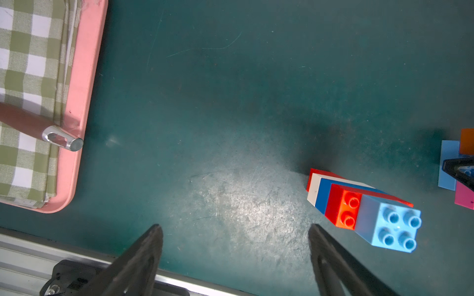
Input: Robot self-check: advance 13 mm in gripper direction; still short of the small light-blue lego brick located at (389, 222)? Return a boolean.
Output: true
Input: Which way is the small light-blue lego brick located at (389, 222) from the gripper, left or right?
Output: For the small light-blue lego brick located at (389, 222), it's right.
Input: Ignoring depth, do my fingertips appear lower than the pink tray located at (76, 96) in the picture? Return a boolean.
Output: True.
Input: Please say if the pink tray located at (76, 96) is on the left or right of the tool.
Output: For the pink tray located at (76, 96), it's left.
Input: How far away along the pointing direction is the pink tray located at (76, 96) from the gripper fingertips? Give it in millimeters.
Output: That'd be 164 mm.
